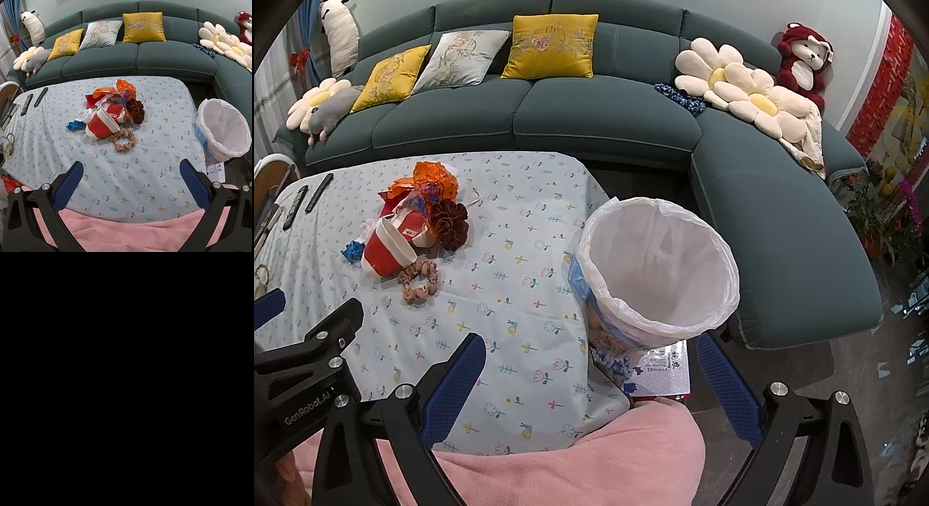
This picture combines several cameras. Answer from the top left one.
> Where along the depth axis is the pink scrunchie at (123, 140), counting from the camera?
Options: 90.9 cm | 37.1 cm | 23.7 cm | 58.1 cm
37.1 cm
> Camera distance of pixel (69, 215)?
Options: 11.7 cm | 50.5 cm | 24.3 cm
24.3 cm
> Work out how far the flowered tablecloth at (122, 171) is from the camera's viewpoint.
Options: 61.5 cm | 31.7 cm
31.7 cm
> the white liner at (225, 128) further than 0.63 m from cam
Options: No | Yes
No
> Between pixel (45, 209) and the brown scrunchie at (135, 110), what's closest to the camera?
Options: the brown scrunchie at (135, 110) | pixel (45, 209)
pixel (45, 209)
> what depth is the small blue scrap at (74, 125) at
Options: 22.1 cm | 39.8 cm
39.8 cm
